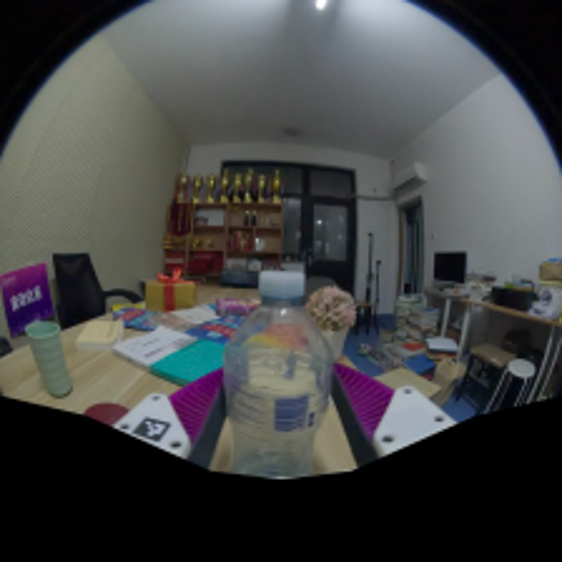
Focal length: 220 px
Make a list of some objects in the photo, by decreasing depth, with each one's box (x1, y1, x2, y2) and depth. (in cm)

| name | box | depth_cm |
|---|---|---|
| gold trophy | [176, 173, 188, 203] | 305.7 |
| white air conditioner | [391, 163, 427, 191] | 258.4 |
| black computer monitor | [434, 251, 467, 284] | 193.4 |
| white book | [427, 336, 459, 351] | 149.5 |
| white book | [171, 306, 218, 324] | 73.8 |
| white book | [113, 326, 196, 369] | 46.2 |
| pink flower bouquet | [306, 286, 356, 331] | 43.8 |
| teal book | [151, 339, 223, 386] | 42.0 |

